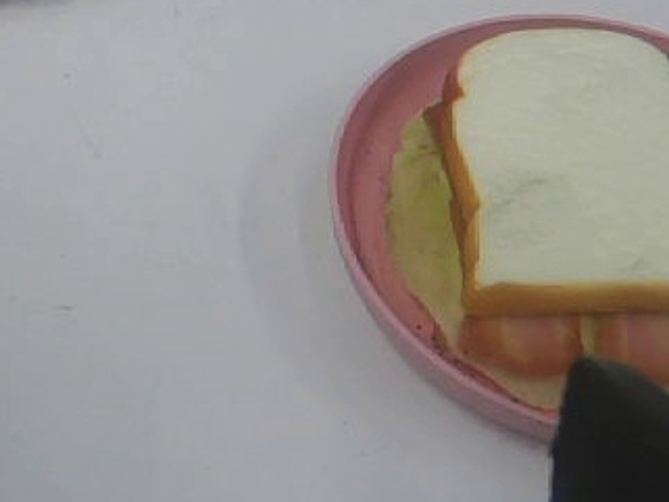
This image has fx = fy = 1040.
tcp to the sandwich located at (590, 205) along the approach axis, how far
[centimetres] ~25.1 cm
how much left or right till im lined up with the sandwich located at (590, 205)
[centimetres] right 12.7 cm
